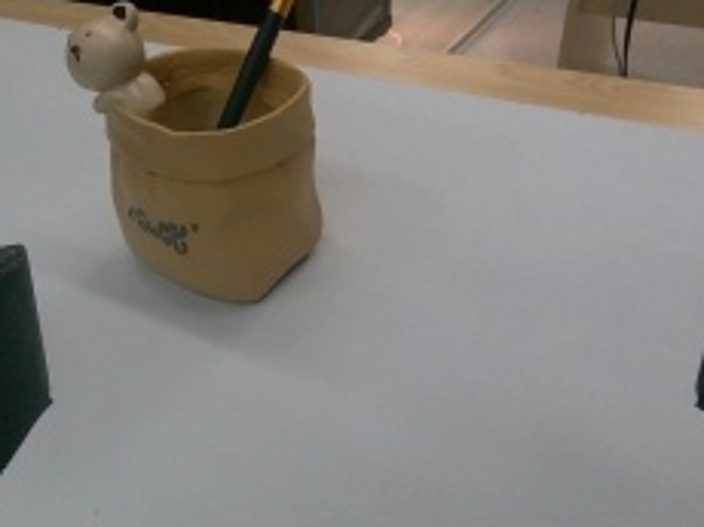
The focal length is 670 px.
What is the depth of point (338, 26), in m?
1.825
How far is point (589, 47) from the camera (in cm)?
155.7
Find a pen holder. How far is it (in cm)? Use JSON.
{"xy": [212, 188], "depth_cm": 22.9}
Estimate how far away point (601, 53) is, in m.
1.636
